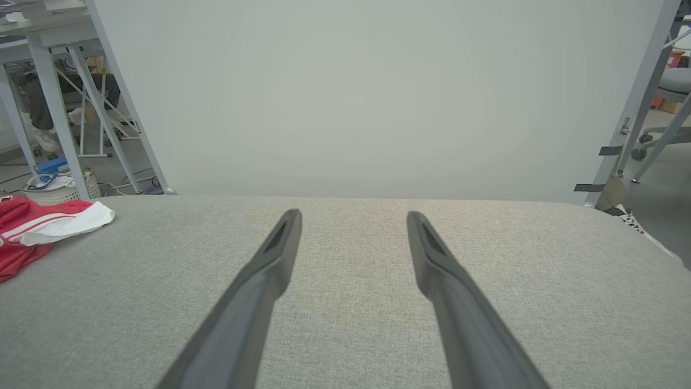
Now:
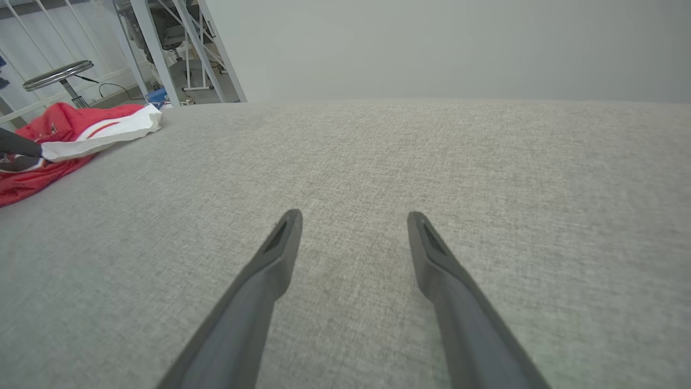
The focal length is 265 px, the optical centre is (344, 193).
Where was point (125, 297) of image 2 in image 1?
[153, 321]
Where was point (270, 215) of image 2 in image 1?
[222, 275]
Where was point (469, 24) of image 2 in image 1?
[333, 146]
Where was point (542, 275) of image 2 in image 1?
[325, 282]
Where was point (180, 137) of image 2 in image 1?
[140, 230]
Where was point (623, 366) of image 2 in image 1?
[338, 302]
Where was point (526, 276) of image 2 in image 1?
[320, 283]
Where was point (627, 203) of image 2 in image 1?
[359, 255]
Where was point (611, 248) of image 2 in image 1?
[347, 271]
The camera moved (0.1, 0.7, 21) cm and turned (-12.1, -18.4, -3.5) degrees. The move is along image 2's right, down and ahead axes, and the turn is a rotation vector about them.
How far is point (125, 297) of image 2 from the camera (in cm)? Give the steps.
In image 1: (153, 321)
Lens distortion: too large to triangulate
Depth ~ 12.4 cm
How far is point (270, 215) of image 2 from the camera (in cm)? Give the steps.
In image 1: (222, 275)
Lens distortion: small
Without the rotation = (222, 275) rotated by (12.1, 18.4, 3.5) degrees = (315, 208)
Parallax in x = 315 - 270 = 45 px
Pixels from centre = 315 - 344 = -29 px
Depth = (focal length * move right - pixels from centre * move ahead) / parallax = (265 * 0.1 - (-29) * 21) / 45 = (26.5 - (-609)) / 45 = 635.5 / 45 = 14.1 cm
